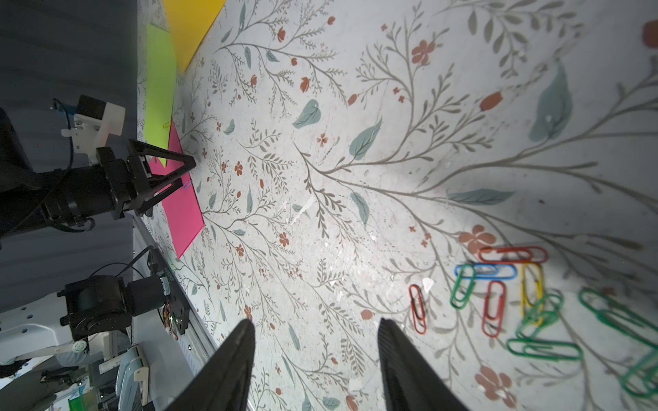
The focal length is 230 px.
end effector approach distance the yellow paperclip near [526, 306] ... 2 centimeters.
gripper-closest of the green paperclip near [538, 350] and the orange clip near [414, 310] ... The orange clip.
estimated depth of the blue paperclip near [490, 274] ... 12 centimeters.
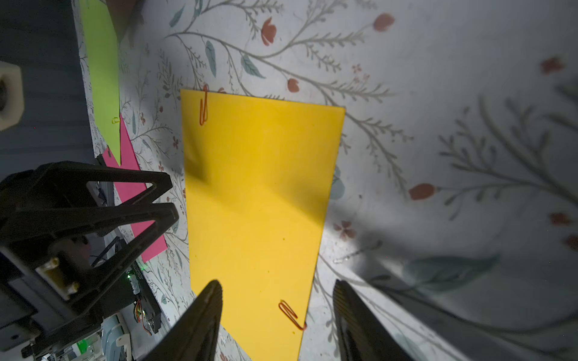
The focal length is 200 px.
end effector approach distance the bowed yellow sheet near [262, 152] ... 6 centimeters.
estimated depth of the orange clip near [286, 309] ... 14 centimeters.
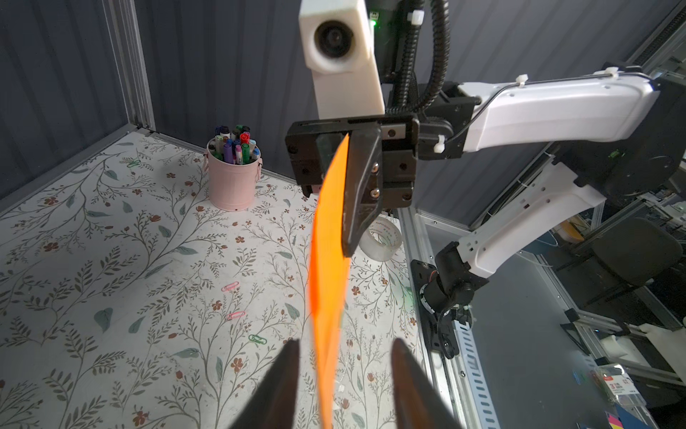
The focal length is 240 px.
end effector approach distance the pale pink metal bucket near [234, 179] ... 38 centimeters.
estimated depth of the orange sheet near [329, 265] ... 10 centimeters.
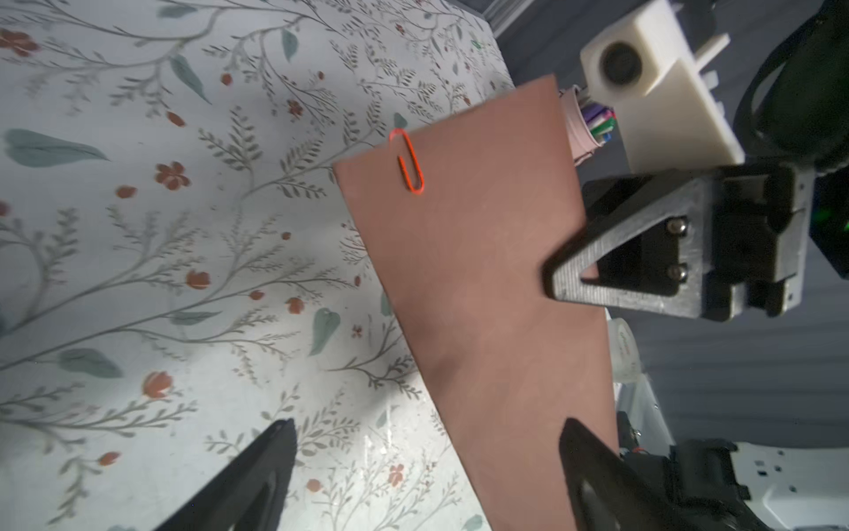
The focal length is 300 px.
end effector approach distance the brown document ... 5 centimeters.
estimated depth of the orange clip ... 12 centimeters.
